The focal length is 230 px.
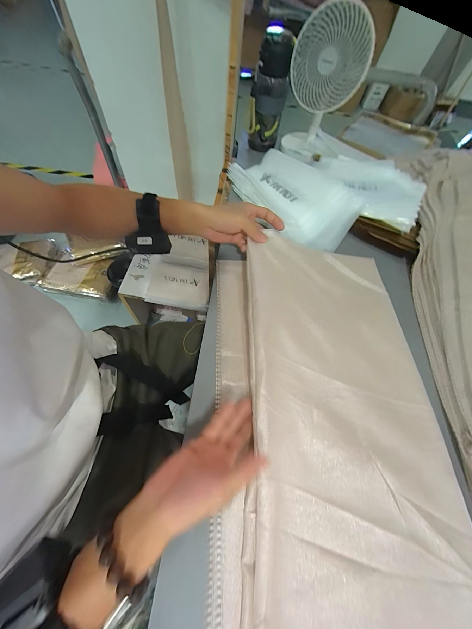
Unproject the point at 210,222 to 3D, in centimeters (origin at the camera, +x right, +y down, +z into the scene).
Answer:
(-4.5, -15.8, 38.1)

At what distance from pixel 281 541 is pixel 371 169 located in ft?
2.473

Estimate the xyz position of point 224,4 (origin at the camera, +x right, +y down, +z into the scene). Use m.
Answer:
(-0.019, -0.511, 0.363)

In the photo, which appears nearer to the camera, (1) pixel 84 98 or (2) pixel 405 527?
(2) pixel 405 527

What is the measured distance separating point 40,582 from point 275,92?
0.874 meters

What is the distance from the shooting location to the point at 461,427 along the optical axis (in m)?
0.357

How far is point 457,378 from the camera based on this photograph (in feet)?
1.270

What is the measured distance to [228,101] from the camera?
0.493 m

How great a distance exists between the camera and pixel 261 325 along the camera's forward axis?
0.351 meters

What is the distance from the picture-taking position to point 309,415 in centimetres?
33.3

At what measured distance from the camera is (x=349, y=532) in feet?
0.944

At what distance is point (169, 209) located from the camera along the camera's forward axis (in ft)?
1.231

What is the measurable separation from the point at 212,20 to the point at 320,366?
0.645 meters

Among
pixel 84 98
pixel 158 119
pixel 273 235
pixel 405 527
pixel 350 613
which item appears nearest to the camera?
pixel 350 613

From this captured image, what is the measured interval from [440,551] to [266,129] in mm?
862

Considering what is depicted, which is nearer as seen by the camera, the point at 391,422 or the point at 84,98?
the point at 391,422

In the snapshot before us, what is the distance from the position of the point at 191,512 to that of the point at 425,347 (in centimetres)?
45.9

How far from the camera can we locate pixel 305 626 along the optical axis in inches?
9.98

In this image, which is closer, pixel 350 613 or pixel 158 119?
pixel 350 613

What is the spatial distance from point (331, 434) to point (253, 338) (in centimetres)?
17.6

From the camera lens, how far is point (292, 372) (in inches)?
13.77

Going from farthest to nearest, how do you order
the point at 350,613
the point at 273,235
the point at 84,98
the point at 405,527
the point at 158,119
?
the point at 84,98 → the point at 158,119 → the point at 273,235 → the point at 405,527 → the point at 350,613

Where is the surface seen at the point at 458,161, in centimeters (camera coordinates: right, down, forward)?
(55.7, -38.4, 56.7)
